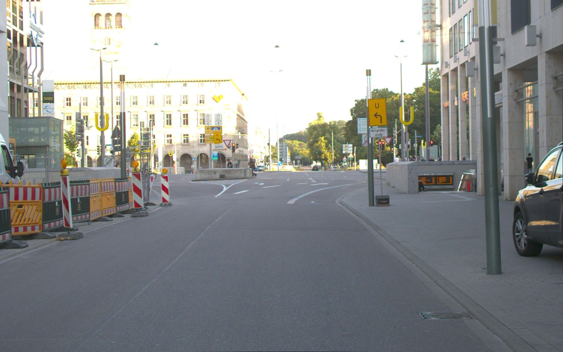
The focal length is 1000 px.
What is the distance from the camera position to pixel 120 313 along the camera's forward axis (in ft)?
33.6

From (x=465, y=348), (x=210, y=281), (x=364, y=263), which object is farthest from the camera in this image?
(x=364, y=263)

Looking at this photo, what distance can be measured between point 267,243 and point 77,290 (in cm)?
708

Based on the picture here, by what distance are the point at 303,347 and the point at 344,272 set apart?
5742 millimetres

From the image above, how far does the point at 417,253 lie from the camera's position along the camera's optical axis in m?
17.0

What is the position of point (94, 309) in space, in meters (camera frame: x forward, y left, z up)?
(10.65, 1.96, -1.45)

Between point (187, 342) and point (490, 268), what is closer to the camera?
point (187, 342)

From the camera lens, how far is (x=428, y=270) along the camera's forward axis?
14.3m

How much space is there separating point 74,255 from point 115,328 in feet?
27.0

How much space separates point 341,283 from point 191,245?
608cm

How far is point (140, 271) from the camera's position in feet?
46.8

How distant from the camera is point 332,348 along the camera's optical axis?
28.1 feet

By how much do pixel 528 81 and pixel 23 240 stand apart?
18.4m

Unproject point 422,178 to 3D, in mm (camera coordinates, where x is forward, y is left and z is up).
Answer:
(44395, -6318, -248)

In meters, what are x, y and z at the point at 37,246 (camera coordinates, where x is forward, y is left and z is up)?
(19.12, 4.61, -1.40)

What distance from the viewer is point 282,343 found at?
874 cm

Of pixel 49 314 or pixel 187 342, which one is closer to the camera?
pixel 187 342

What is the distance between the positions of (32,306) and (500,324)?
5.04 m

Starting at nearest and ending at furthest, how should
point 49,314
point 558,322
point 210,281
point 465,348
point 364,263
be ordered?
point 465,348
point 558,322
point 49,314
point 210,281
point 364,263

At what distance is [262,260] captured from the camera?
15952mm

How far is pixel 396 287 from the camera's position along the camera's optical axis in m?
12.7

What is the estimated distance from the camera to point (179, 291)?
12.0m
